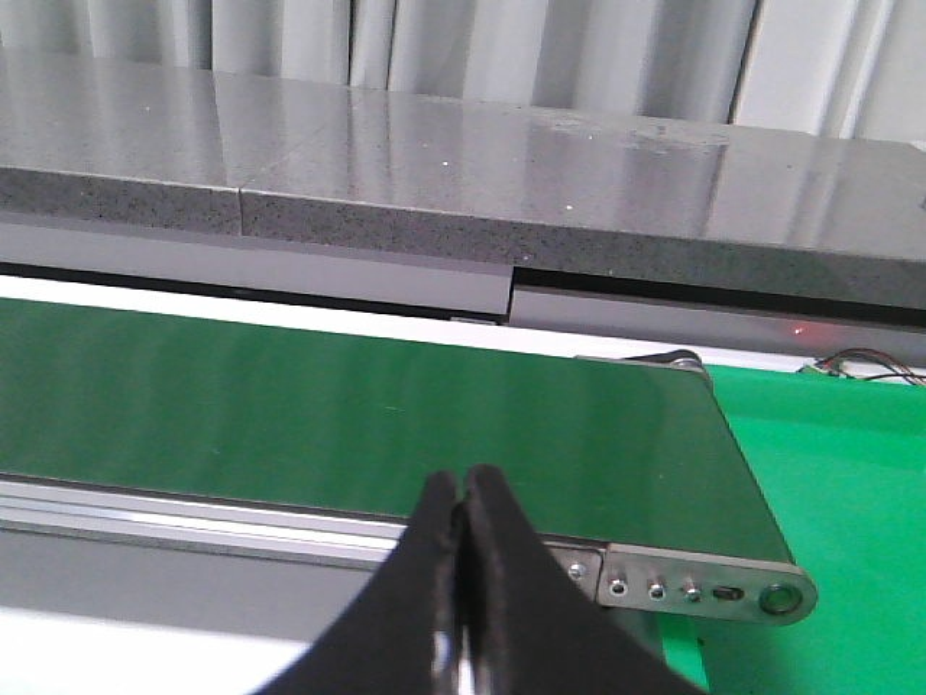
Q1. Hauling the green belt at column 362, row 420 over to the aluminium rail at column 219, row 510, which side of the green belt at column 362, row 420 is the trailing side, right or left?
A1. right

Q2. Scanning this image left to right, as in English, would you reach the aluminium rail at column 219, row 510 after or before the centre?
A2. before

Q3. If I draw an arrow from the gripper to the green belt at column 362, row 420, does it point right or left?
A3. left

